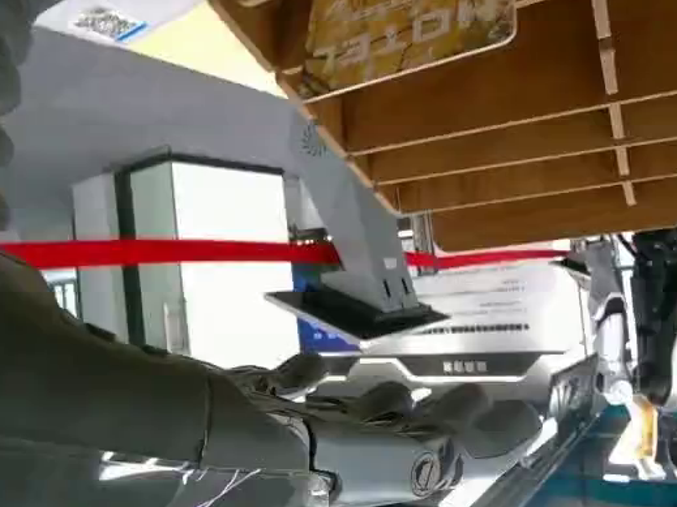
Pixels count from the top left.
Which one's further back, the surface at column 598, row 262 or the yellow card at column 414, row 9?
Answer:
The surface at column 598, row 262
